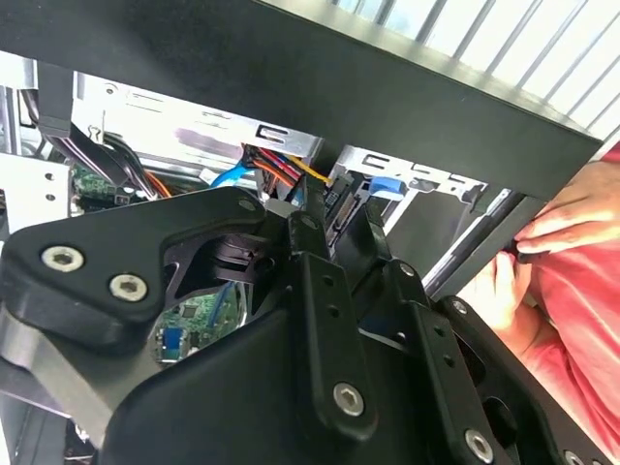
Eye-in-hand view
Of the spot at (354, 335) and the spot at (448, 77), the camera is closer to the spot at (354, 335).
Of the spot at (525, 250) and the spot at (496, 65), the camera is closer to the spot at (496, 65).
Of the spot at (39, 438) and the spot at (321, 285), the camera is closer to the spot at (321, 285).
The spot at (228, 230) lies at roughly 0.10 m from the camera.
